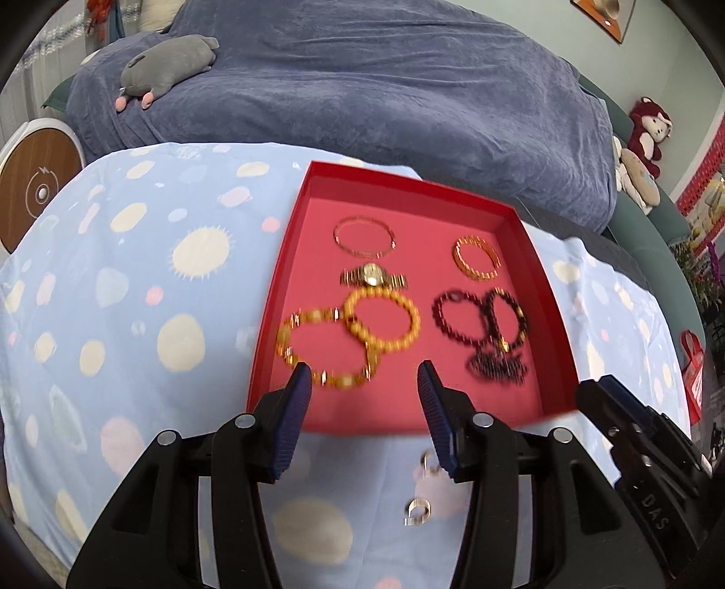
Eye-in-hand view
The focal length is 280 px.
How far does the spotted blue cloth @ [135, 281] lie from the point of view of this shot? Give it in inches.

7.8

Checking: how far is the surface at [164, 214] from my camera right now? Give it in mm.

248

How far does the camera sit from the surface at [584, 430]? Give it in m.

0.190

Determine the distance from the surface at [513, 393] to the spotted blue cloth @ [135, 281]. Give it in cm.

36.1

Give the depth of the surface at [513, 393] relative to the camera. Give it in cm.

21.0

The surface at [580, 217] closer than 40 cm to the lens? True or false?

false

